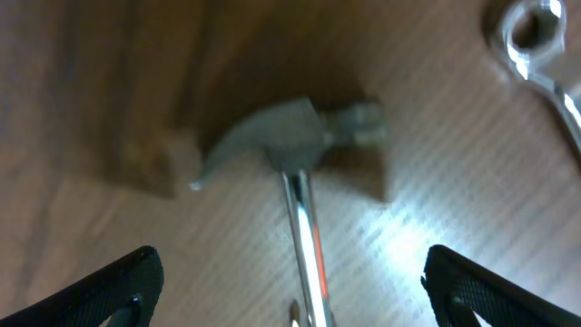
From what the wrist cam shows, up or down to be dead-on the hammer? up
